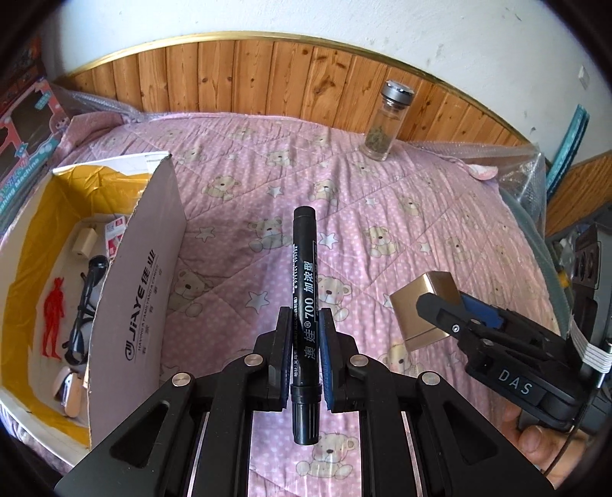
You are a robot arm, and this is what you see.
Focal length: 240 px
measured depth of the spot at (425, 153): 589 millimetres.
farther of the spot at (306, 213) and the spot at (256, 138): The spot at (256, 138).
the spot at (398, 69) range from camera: 414 millimetres.
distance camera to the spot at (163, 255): 222 millimetres.
